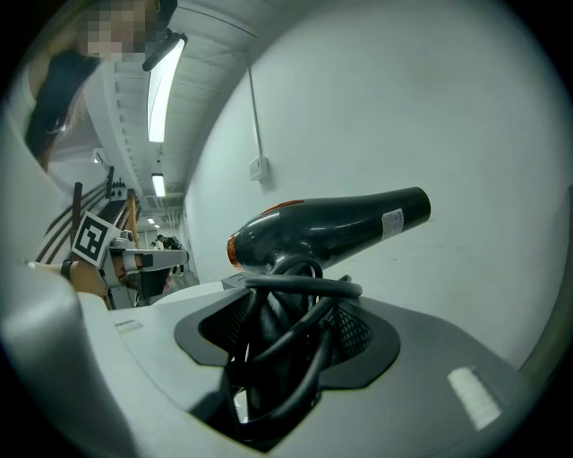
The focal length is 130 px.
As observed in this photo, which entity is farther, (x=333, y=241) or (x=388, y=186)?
(x=388, y=186)

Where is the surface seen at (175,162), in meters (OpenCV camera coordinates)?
(-2.180, -1.211, 2.028)

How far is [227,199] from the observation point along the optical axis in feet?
2.960

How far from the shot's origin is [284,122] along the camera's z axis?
1.511ft

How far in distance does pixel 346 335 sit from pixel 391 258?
0.298 m

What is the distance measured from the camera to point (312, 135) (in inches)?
15.37

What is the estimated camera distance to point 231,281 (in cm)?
66.4

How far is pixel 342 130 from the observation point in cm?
32.2

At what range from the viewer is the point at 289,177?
482 millimetres

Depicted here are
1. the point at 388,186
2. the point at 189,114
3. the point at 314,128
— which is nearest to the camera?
the point at 388,186

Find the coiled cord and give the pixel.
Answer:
(299, 292)

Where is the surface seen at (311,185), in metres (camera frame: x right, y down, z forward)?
(0.076, -0.127, 0.423)

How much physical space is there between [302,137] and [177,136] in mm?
2201

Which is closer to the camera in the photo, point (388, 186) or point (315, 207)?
point (315, 207)

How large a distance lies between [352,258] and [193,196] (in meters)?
2.430

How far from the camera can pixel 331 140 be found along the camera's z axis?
0.350 meters

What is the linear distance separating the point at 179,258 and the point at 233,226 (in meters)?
0.720

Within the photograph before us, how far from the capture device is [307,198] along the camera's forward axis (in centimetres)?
43.9
